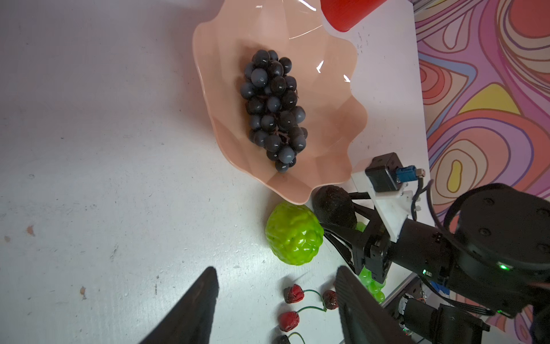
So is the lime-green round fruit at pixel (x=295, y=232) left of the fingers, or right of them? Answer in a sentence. Horizontally, the lime-green round fruit at pixel (x=295, y=232) is offset from the gripper to the right.
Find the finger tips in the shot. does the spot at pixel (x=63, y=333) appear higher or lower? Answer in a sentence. In the shot, the spot at pixel (x=63, y=333) appears lower than the finger tips.
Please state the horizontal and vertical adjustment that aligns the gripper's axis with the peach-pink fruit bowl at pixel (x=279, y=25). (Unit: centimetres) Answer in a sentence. Aligning the claw with the peach-pink fruit bowl at pixel (x=279, y=25) in the gripper frame takes 0.9 centimetres right and 13.2 centimetres up.
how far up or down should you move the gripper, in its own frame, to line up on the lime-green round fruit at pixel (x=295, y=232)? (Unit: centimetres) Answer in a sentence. The TCP, moving up or down in the gripper frame to center on the lime-green round fruit at pixel (x=295, y=232), needs to go 7.4 centimetres down.
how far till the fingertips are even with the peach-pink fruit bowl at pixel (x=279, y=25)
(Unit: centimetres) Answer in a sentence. Along where the gripper points, the separation between its tips and the peach-pink fruit bowl at pixel (x=279, y=25) is 24.8 centimetres.
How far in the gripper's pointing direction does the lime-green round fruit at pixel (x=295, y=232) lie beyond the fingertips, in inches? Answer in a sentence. Only counting the approach direction, the lime-green round fruit at pixel (x=295, y=232) is forward of the fingertip plane by 4.2 inches.
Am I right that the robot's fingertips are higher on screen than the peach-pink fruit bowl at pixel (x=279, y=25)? No.
